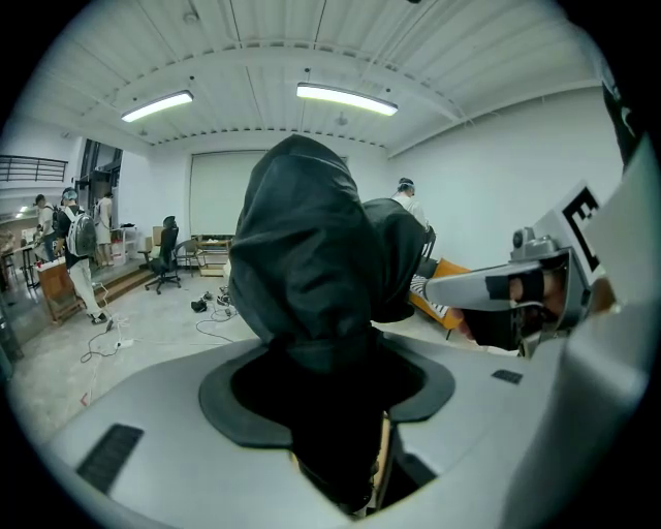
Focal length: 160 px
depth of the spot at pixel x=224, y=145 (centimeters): 234.1
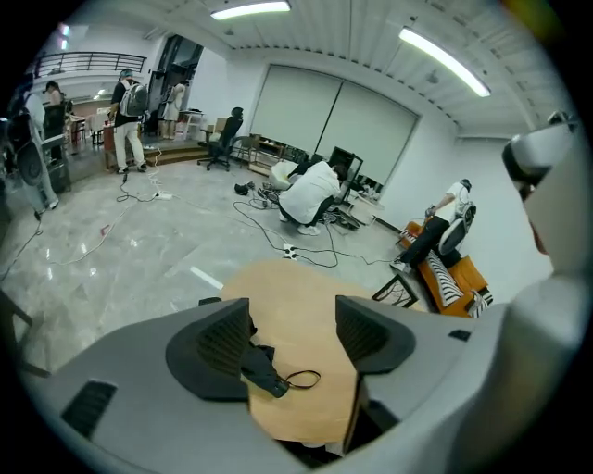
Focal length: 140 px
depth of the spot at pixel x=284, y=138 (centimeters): 282.2
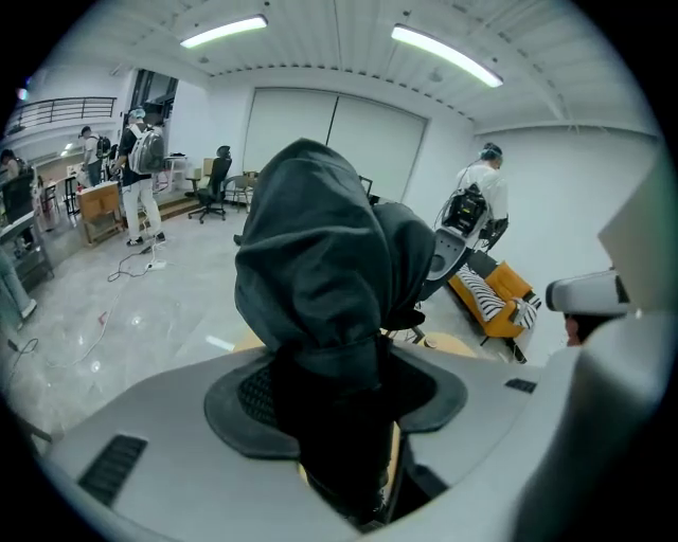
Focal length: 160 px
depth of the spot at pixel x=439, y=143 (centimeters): 222.7
